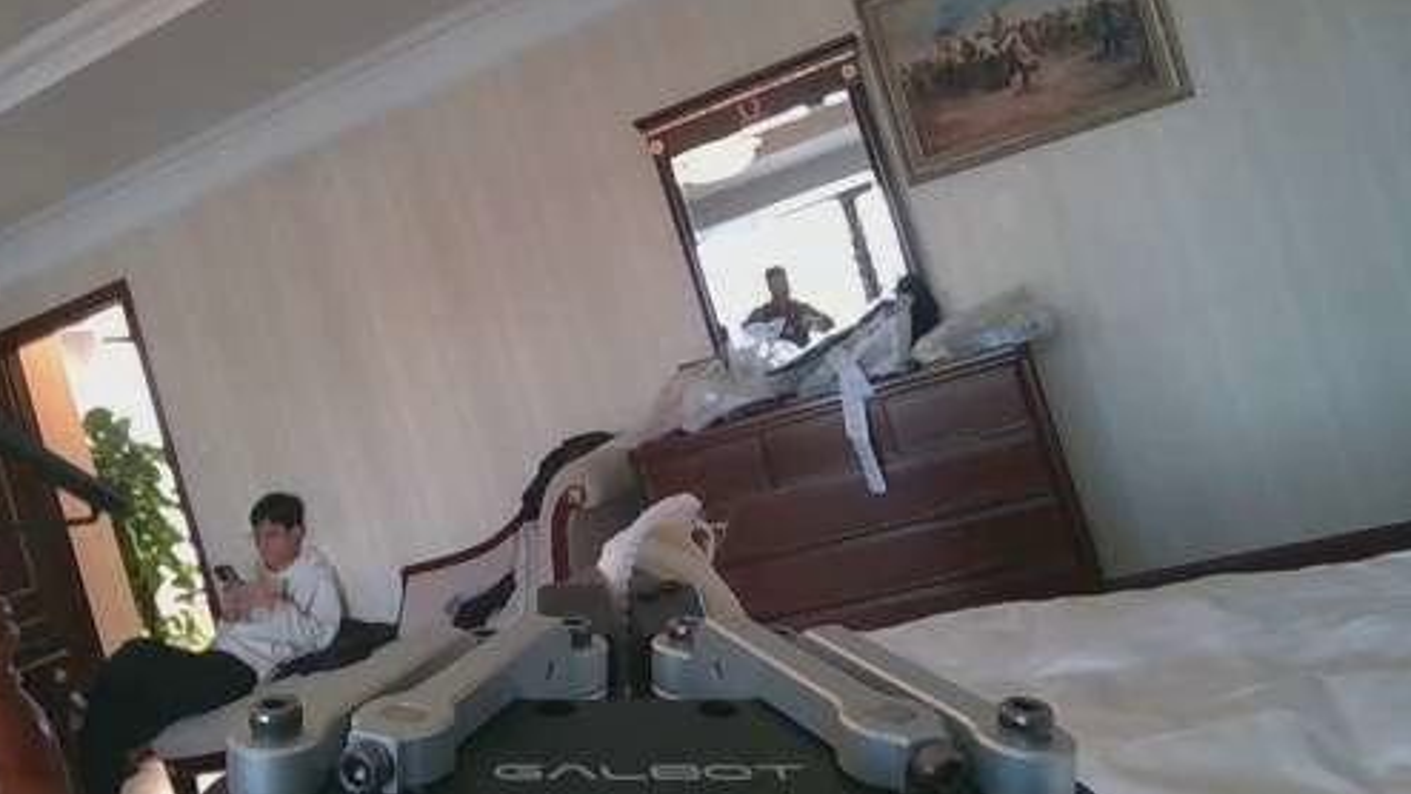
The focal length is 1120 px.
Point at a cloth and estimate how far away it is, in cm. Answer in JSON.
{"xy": [292, 629], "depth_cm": 423.0}
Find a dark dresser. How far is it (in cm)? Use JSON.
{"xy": [978, 515], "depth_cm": 301.5}
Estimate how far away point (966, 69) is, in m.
3.376
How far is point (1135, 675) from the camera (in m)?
1.262
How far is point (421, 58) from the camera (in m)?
4.104
